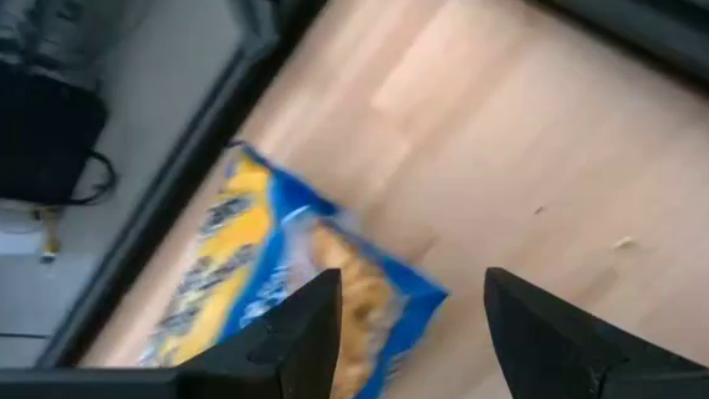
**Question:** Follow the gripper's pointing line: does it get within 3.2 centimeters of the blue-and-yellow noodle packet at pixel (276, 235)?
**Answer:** No.

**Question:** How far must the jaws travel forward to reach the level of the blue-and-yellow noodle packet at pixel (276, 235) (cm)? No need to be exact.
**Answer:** About 5 centimeters.

